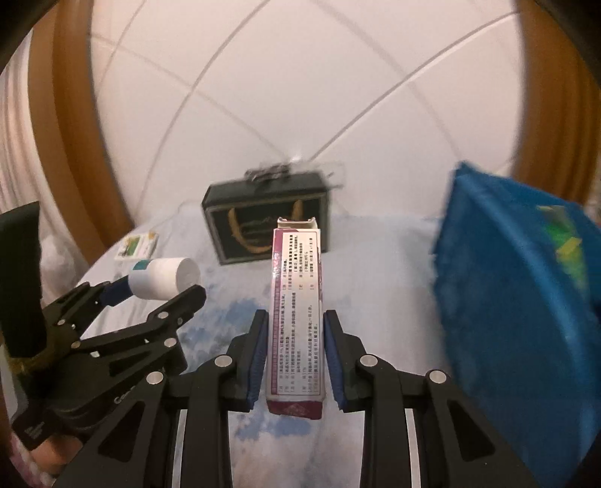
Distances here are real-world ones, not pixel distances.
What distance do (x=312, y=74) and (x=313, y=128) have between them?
0.511ft

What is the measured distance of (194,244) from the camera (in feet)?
2.071

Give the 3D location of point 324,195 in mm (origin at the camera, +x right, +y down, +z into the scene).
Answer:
(59, -125, 466)

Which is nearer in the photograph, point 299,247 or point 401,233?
point 299,247

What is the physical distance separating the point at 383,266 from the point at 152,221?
81.2cm

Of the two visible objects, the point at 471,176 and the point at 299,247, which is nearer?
the point at 299,247

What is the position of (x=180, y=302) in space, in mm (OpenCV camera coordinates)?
(-69, 28, 125)

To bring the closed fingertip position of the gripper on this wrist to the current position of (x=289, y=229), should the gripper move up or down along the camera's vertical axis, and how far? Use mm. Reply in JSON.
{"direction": "up", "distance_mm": 53}

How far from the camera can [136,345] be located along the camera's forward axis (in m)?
0.090

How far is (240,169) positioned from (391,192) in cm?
45.9

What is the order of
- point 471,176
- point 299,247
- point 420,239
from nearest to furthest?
1. point 299,247
2. point 471,176
3. point 420,239

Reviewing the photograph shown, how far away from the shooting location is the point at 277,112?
0.528 meters

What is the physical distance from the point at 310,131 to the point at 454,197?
416 millimetres

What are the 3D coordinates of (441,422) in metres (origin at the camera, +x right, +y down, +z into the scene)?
(0.039, 0.045, 0.041)

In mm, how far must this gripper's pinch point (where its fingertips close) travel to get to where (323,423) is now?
262

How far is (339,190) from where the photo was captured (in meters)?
0.655

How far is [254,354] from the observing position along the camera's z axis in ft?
0.264

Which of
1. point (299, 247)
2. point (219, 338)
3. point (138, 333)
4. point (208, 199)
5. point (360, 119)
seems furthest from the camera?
point (360, 119)

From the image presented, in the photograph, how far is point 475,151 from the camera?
0.490m

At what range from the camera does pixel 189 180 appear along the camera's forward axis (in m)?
0.681

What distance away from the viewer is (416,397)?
0.190 feet

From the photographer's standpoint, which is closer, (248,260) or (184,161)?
(248,260)

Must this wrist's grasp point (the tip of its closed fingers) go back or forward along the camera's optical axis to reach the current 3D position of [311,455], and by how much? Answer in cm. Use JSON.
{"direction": "forward", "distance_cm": 10.9}

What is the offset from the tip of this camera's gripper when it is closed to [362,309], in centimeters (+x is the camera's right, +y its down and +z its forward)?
(13.0, 6.9, 30.4)

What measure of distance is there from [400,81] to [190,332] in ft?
2.514

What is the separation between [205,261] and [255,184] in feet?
0.794

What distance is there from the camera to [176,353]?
91 mm
